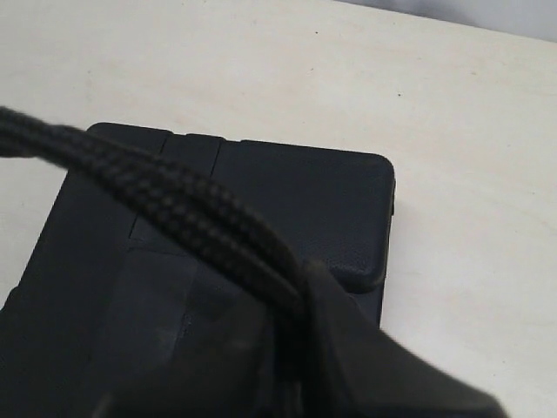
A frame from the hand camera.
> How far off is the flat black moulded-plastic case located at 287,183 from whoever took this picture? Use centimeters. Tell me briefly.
About 26.1 cm from the camera.
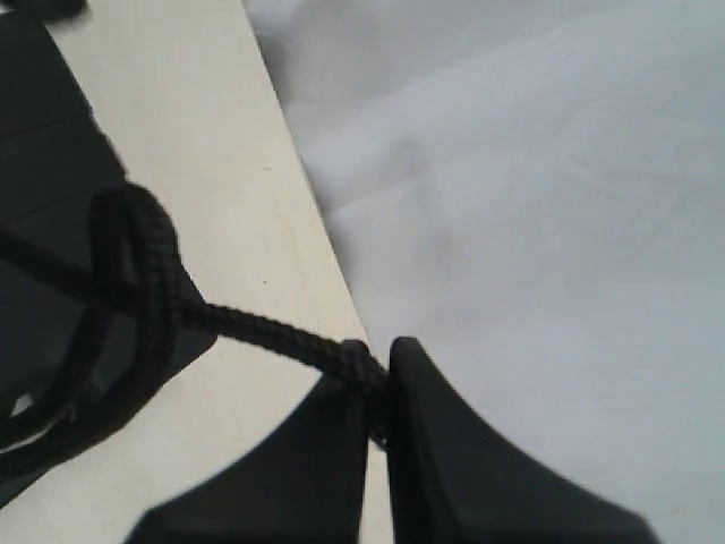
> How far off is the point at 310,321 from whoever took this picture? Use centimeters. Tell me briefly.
About 47.9 cm from the camera.
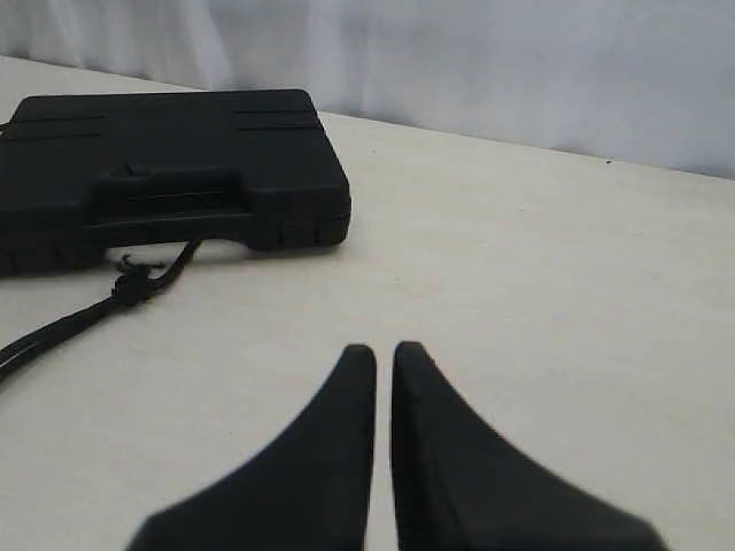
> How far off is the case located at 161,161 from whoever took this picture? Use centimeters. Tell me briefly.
About 43.6 cm from the camera.
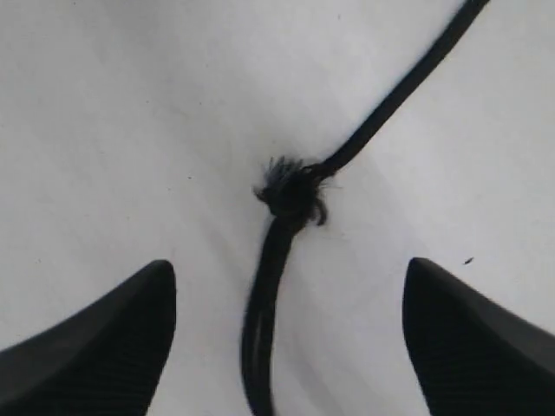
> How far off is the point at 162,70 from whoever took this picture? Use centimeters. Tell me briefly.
About 19.2 cm from the camera.
